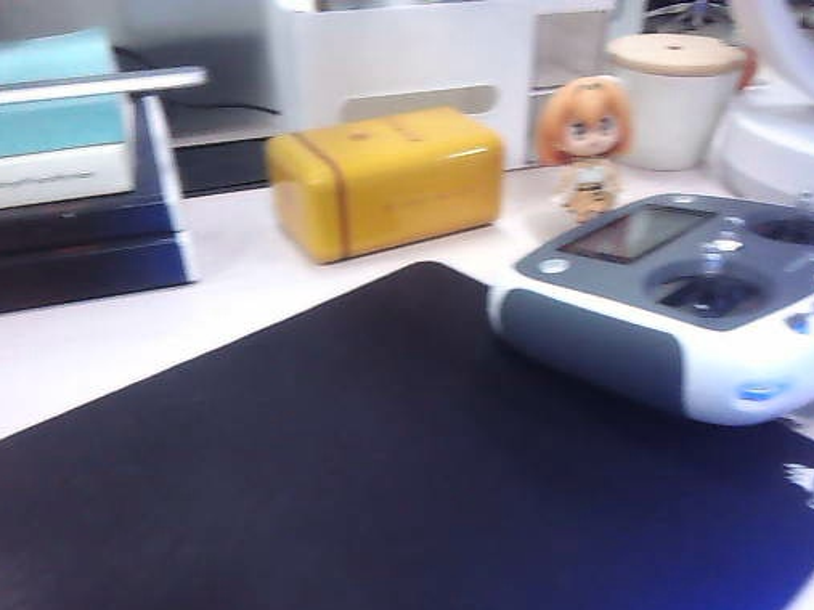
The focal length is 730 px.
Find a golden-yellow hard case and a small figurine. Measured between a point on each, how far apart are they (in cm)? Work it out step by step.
Golden-yellow hard case: pixel (386, 180), depth ≈ 44.1 cm
Small figurine: pixel (591, 135), depth ≈ 42.9 cm
Difference in the image plane ≈ 12.3 cm
Depth difference = 44.1 − 42.9 = 1.2 cm
Distance = √(difference in the image plane² + depth difference²) = √(12.3² + 1.2²) = 12.4 cm
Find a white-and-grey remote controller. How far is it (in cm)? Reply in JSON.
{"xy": [704, 307], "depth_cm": 30.3}
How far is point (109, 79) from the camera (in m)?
0.424
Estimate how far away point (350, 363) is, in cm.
36.5
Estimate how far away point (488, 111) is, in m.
0.548
